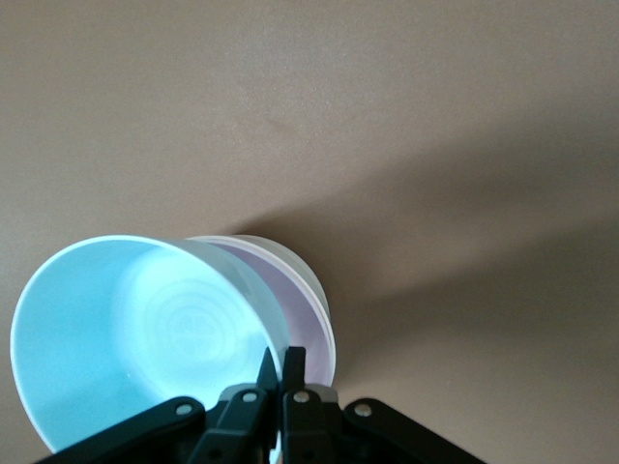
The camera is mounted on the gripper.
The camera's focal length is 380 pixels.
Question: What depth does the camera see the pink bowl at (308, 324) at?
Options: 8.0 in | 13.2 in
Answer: 8.0 in

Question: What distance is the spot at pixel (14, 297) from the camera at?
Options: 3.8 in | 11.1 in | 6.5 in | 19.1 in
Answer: 11.1 in

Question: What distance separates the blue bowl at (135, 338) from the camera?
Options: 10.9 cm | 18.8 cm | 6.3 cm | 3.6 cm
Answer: 18.8 cm

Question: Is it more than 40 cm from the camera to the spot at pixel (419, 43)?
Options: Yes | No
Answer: No

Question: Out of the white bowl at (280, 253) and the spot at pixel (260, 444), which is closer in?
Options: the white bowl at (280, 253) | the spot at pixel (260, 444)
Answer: the spot at pixel (260, 444)

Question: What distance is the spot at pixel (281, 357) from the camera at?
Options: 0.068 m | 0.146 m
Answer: 0.146 m

